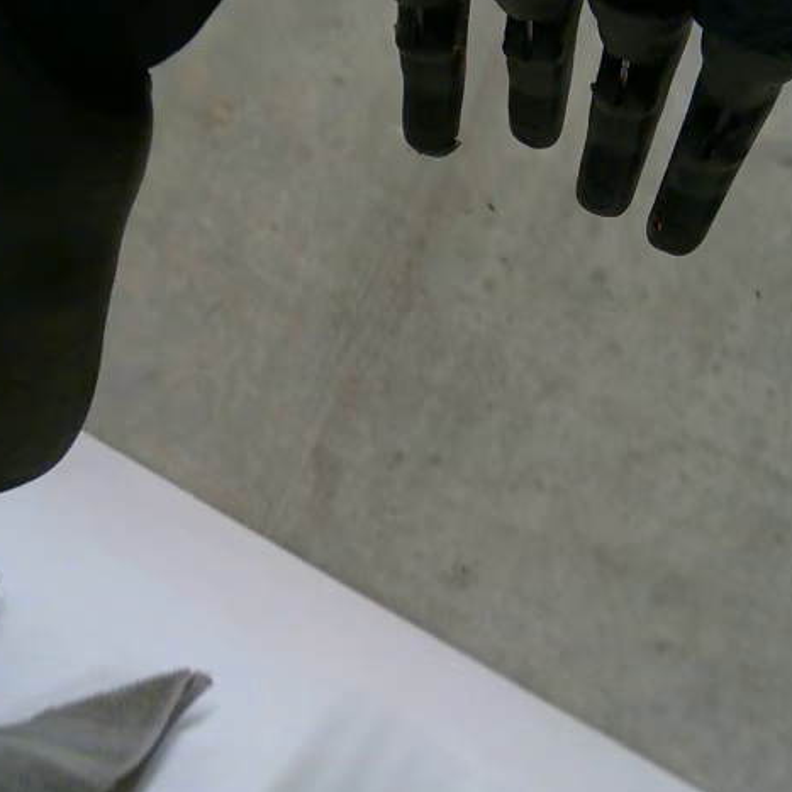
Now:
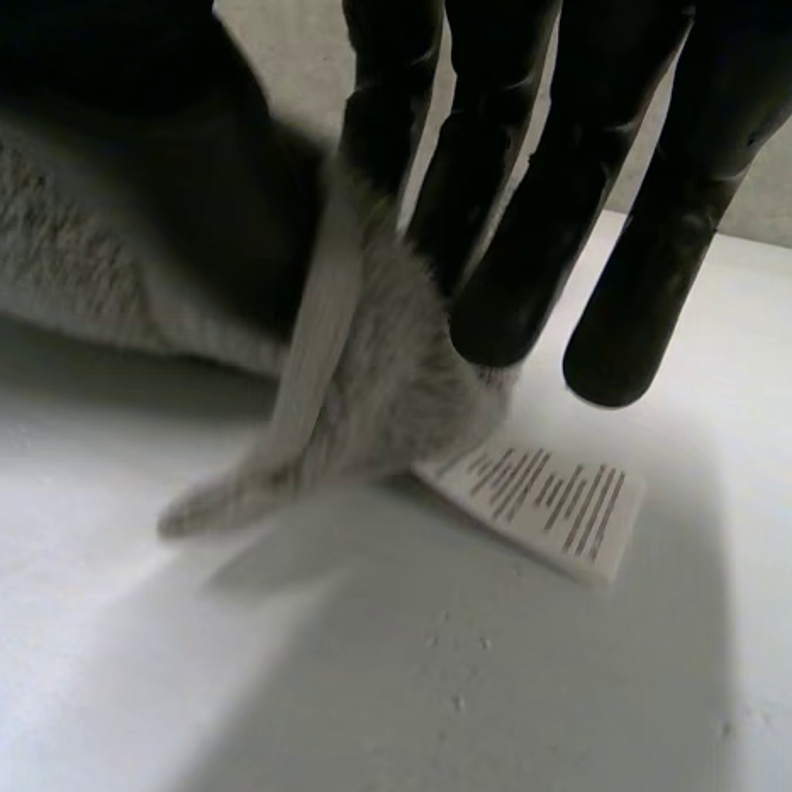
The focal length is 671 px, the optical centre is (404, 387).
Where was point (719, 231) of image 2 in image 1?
[524, 686]
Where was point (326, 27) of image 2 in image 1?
[245, 414]
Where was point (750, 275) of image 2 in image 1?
[527, 774]
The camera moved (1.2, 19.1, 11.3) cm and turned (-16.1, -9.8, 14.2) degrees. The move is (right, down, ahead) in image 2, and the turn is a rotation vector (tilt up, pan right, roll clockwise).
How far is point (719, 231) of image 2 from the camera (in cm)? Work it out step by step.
Same point in image 1: (524, 686)
Lens distortion: small
Corrected for the turn = (524, 686) rotated by (16.1, 9.8, -14.2) degrees = (680, 441)
Shift in y = 441 - 231 = 210 px
Pixels from centre = 441 - 387 = 54 px
Depth = (focal length * move down - pixels from centre * move ahead) / shift = (671 * 19.1 - 54 * 11.3) / 210 = (12816.1 - 610.2) / 210 = 12205.9 / 210 = 58.1 cm
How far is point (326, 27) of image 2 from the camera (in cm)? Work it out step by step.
Same point in image 1: (245, 414)
Lens distortion: small
Corrected for the turn = (245, 414) rotated by (16.1, 9.8, -14.2) degrees = (348, 250)
Shift in y = 250 - 27 = 223 px
Pixels from centre = 250 - 387 = -137 px
Depth = (focal length * move down - pixels from centre * move ahead) / shift = (671 * 19.1 - (-137) * 11.3) / 223 = (12816.1 - (-1548.1)) / 223 = 14364.2 / 223 = 64.4 cm
